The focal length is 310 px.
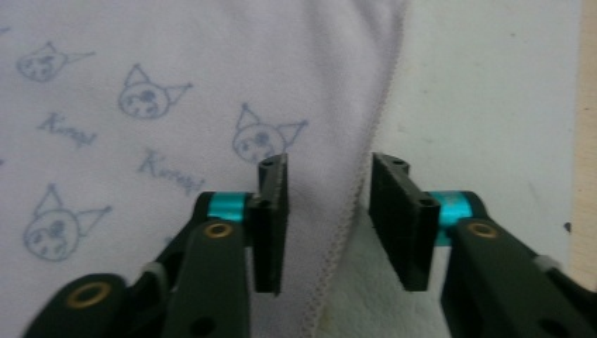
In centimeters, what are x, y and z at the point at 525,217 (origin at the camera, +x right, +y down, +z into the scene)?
(8.2, 1.7, 10.9)

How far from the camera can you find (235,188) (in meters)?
0.111

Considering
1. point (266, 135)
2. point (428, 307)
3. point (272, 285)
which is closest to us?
point (272, 285)

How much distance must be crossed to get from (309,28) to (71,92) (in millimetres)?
110

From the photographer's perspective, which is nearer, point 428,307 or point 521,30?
point 428,307

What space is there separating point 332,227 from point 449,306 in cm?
4.7

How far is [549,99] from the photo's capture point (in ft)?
0.422

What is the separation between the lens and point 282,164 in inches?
3.47

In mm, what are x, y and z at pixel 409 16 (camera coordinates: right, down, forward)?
(54, -75, 148)

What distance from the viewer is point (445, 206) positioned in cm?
7.5

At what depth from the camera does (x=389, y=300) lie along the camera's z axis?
99mm

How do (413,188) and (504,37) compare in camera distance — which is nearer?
(413,188)

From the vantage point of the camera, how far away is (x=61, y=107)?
0.130 meters

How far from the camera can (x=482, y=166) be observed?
117 mm

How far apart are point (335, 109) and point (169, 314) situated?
0.100 meters

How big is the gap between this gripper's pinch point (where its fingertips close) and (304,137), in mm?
24

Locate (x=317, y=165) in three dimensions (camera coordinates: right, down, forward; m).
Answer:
(0.008, -0.002, 0.118)

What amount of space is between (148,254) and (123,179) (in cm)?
3.4

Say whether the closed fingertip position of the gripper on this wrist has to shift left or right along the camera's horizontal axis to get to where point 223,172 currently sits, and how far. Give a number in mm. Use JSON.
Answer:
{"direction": "left", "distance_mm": 37}

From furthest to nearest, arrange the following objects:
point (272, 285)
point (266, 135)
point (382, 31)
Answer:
point (382, 31) > point (266, 135) > point (272, 285)

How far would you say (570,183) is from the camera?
0.114 meters

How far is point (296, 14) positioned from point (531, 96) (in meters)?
0.111

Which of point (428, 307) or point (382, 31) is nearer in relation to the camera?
point (428, 307)

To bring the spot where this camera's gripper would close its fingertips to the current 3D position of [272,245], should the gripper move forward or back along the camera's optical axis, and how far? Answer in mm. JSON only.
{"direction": "back", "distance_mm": 42}

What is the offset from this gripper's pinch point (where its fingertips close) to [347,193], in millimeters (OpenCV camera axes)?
(9, 1, 1)

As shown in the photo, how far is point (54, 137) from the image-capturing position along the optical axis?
124 mm
